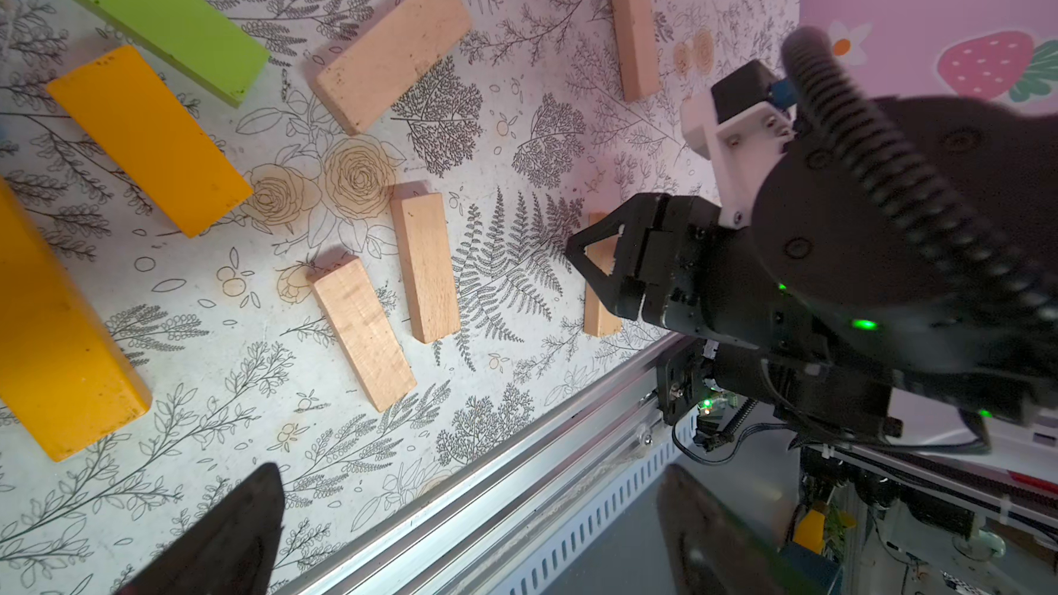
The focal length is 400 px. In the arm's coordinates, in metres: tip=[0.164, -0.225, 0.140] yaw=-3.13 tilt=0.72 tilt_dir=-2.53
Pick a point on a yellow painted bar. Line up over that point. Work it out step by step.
Yellow painted bar: pixel (115, 95)
Spot straight below the gripper: (324, 342)
Offset right in the picture ≈ -0.071 m
Offset up in the picture ≈ 0.098 m
Picture right, in the arm's axes = (cos(yaw), sin(yaw)) = (cos(-3.13), sin(-3.13)) = (-1.000, -0.012)
Picture up, in the arm's axes = (-sin(yaw), cos(yaw)) = (0.012, -1.000)
Move = offset right · picture right + offset up · picture up = -0.071 · (-1.000, -0.012) + 0.098 · (0.012, -1.000) = (0.072, -0.097) m
Goal = tip + move = (0.164, -0.225) + (0.072, -0.097) = (0.236, -0.322) m
Distance to move = √(0.072² + (-0.097)²) = 0.121 m
Lined up before moving (within 0.02 m)? 0.121 ≥ 0.02, so no
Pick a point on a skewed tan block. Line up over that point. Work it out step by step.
Skewed tan block: pixel (344, 290)
Spot straight below the gripper: (324, 342)
Offset right in the picture ≈ 0.006 m
Offset up in the picture ≈ 0.026 m
Picture right, in the arm's axes = (cos(yaw), sin(yaw)) = (cos(-3.13), sin(-3.13)) = (-1.000, -0.012)
Picture up, in the arm's axes = (-sin(yaw), cos(yaw)) = (0.012, -1.000)
Move = offset right · picture right + offset up · picture up = 0.006 · (-1.000, -0.012) + 0.026 · (0.012, -1.000) = (-0.006, -0.026) m
Goal = tip + move = (0.164, -0.225) + (-0.006, -0.026) = (0.158, -0.251) m
Distance to move = √((-0.006)² + (-0.026)²) = 0.027 m
Lined up before moving (within 0.02 m)? 0.027 ≥ 0.02, so no
